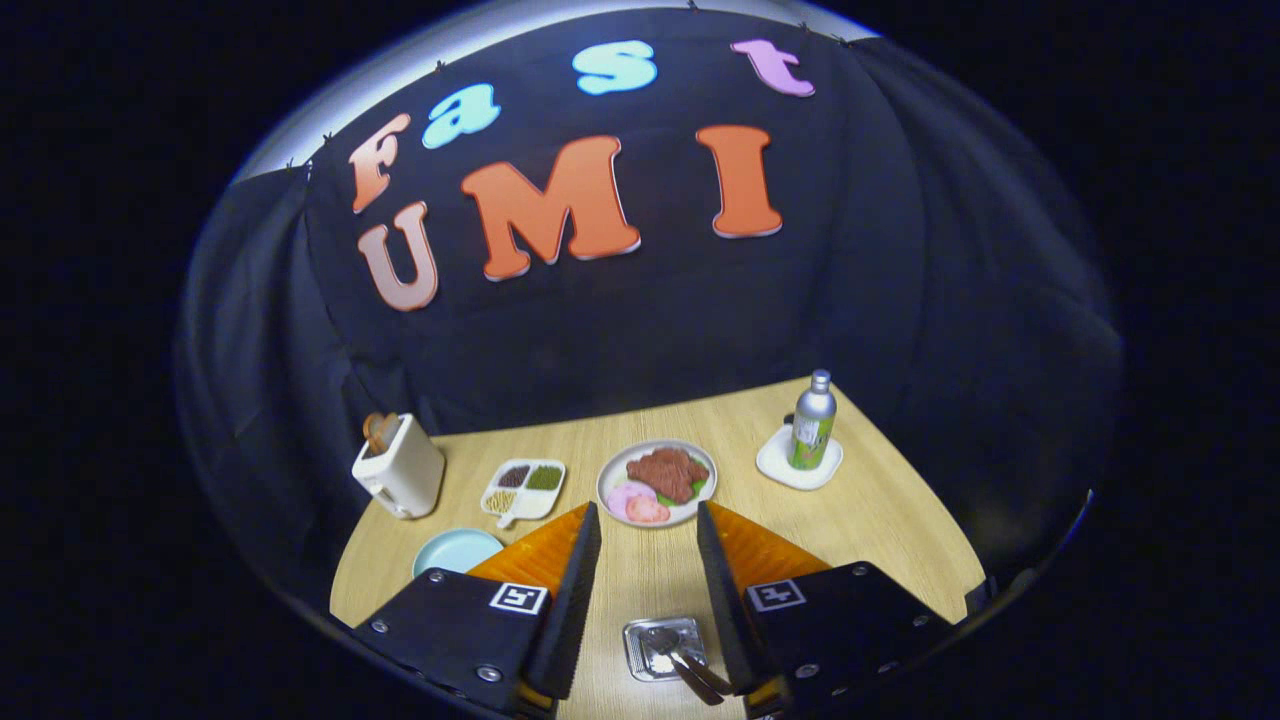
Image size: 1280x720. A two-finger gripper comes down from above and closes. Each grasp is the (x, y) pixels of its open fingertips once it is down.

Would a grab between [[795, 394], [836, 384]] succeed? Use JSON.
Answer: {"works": true}

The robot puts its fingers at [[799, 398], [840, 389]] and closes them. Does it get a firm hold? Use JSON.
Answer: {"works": true}

